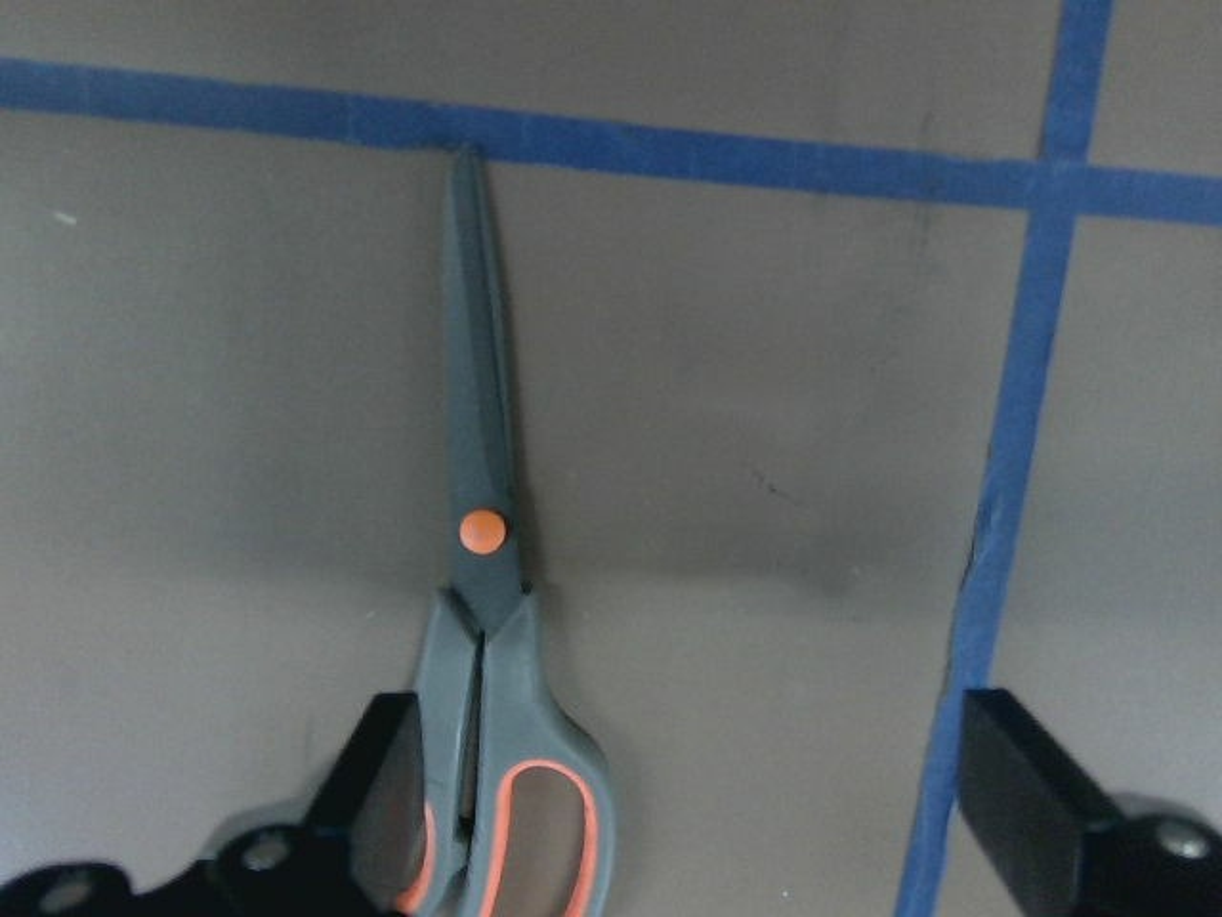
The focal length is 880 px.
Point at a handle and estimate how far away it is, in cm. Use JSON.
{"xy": [527, 734], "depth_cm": 20.5}
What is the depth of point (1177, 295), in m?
0.193
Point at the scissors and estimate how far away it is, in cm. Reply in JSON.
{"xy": [482, 682], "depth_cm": 20.4}
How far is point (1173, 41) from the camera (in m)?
0.182
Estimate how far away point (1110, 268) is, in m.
0.191
